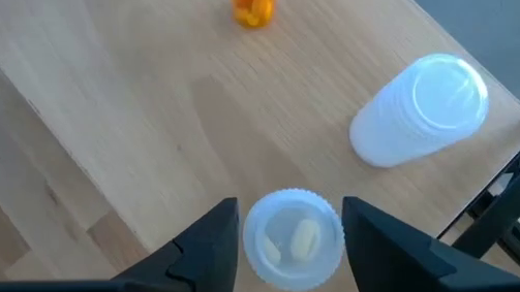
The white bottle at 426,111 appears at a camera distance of 5 inches.
